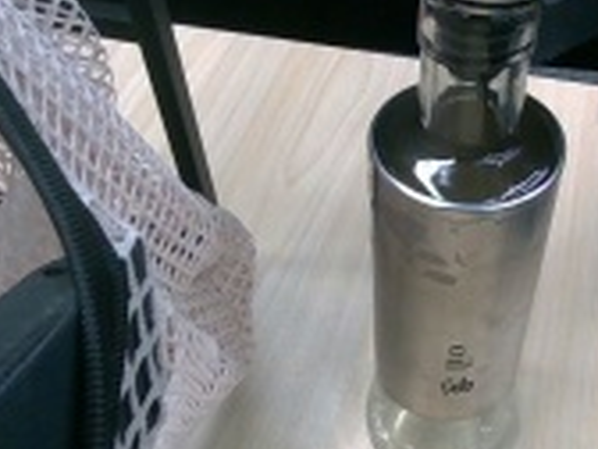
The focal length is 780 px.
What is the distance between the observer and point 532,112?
0.712ft

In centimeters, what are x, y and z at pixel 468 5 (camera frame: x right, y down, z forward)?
(3.9, -5.1, 17.5)

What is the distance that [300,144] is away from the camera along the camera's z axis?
468 millimetres

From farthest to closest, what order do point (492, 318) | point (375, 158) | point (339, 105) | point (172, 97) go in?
point (339, 105) → point (172, 97) → point (492, 318) → point (375, 158)

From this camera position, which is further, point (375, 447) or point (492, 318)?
point (375, 447)

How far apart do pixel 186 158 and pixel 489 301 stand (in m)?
0.173

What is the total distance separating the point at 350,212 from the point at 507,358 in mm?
175

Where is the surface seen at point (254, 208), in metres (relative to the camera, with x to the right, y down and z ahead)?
(-0.023, -0.009, 0.437)

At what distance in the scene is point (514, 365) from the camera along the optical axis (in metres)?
0.279

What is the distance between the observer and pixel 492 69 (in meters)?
0.190

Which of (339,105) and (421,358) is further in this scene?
(339,105)

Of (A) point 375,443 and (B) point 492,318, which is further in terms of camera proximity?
(A) point 375,443

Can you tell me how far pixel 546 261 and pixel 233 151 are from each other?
194 mm

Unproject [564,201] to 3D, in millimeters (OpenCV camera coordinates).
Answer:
(149, -13, 417)

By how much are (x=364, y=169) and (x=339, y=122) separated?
4.5 cm

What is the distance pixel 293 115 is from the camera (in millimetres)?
485

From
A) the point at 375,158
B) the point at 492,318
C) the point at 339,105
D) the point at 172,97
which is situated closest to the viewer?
the point at 375,158

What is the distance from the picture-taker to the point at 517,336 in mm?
261

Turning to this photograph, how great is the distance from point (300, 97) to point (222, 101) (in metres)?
0.049

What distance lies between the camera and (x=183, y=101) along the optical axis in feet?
1.102

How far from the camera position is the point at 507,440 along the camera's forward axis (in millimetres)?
320

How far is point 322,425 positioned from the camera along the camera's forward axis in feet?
1.132

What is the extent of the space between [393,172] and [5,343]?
0.505 ft
